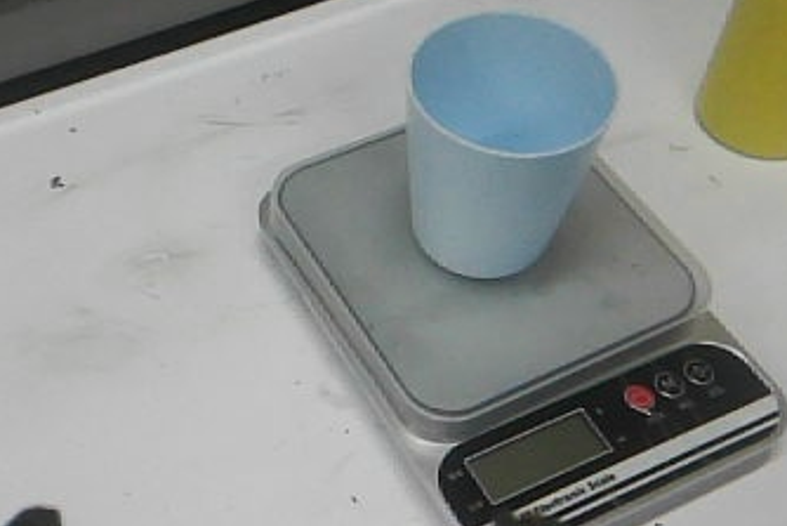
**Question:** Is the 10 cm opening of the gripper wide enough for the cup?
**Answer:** Yep

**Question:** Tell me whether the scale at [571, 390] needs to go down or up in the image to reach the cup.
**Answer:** Up

